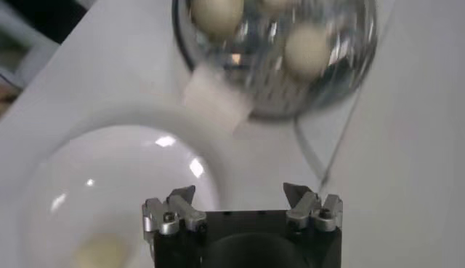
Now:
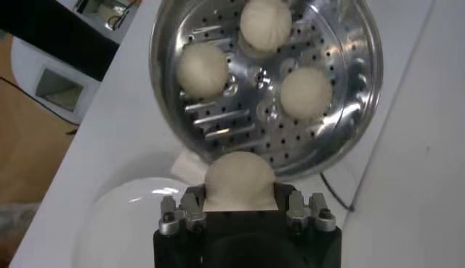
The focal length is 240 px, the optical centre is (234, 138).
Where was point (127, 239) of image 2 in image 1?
[92, 197]
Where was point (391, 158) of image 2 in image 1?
[357, 141]
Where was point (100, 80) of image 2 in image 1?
[56, 43]
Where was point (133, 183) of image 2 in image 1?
[110, 130]
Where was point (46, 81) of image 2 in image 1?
out of view
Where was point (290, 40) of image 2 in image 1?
[296, 4]
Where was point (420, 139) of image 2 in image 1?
[378, 127]
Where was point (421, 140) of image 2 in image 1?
[379, 128]
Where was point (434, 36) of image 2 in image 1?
[390, 45]
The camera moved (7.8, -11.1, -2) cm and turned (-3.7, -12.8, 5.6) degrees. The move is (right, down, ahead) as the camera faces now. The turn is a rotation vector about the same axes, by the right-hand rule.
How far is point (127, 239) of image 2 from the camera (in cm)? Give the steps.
Same point in image 1: (92, 197)
Lens distortion: small
Corrected for the turn = (92, 197) rotated by (3.7, 12.8, -5.6) degrees = (163, 186)
Disparity in y = 186 − 239 = -53 px
Pixels from centre = 186 − 138 = 48 px
Depth = (focal length × move down − pixels from centre × move ahead) / disparity = (240 × (-11.1) − 48 × (-2)) / (-53) = (-2664 − (-96)) / (-53) = -2568 / (-53) = 48.5 cm
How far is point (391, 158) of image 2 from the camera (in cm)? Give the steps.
Same point in image 1: (357, 141)
Lens distortion: small
Corrected for the turn = (357, 141) rotated by (3.7, 12.8, -5.6) degrees = (434, 108)
Disparity in y = 108 − 158 = -50 px
Pixels from centre = 108 − 138 = -30 px
Depth = (focal length × move down − pixels from centre × move ahead) / disparity = (240 × (-11.1) − (-30) × (-2)) / (-50) = (-2664 − 60) / (-50) = -2724 / (-50) = 54.5 cm
